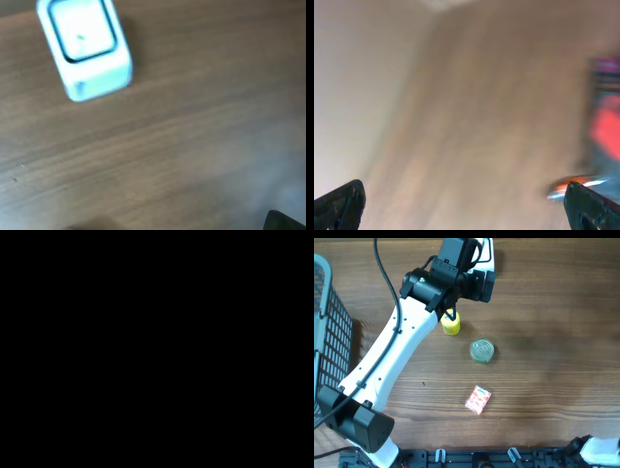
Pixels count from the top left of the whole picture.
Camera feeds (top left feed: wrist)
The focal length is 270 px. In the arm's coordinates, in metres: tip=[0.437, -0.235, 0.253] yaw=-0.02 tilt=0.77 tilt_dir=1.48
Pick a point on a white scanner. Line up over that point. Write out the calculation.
White scanner: pixel (86, 40)
Spot straight below the gripper: (110, 219)
Gap right in the image ≈ -0.038 m
Gap up in the image ≈ 0.209 m
Image right, in the arm's axes = (cos(yaw), sin(yaw)) = (cos(-0.02), sin(-0.02)) = (1.000, -0.020)
Image up, in the arm's axes = (-sin(yaw), cos(yaw)) = (0.020, 1.000)
Move = gap right × image right + gap up × image up = -0.038 × (1.000, -0.020) + 0.209 × (0.020, 1.000) = (-0.034, 0.210) m
New position = tip + move = (0.437, -0.235) + (-0.034, 0.210) = (0.403, -0.025) m
Distance to move = √((-0.034)² + 0.210²) = 0.213 m
Lined up before the move (within 0.02 m)? 0.213 ≥ 0.02, so no
